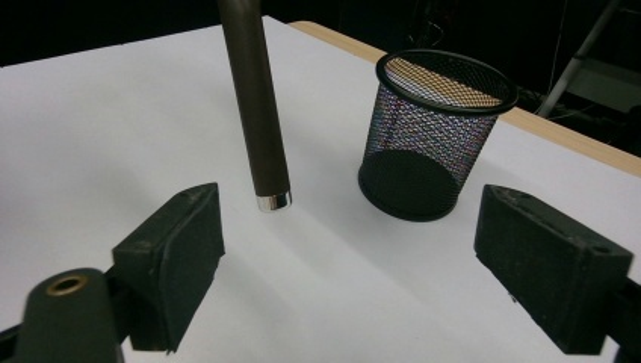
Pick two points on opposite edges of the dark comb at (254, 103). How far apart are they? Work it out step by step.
Real span ≈ 1.7 cm
Edges: (239, 106), (275, 100)
Span in pixels = √((275 - 239)² + (106 - 100)²) = 36 px
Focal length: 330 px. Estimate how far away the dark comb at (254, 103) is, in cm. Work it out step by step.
Depth = focal length × real span / span in pixels = 330 × 1.7 / 36 = 15.6 cm
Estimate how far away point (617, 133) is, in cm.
88.3
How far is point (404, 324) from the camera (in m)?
0.189
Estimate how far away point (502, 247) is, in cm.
8.2
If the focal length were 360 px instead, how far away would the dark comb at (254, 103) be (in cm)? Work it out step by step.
Depth = focal length × real span / span in pixels = 360 × 1.7 / 36 = 17.0 cm
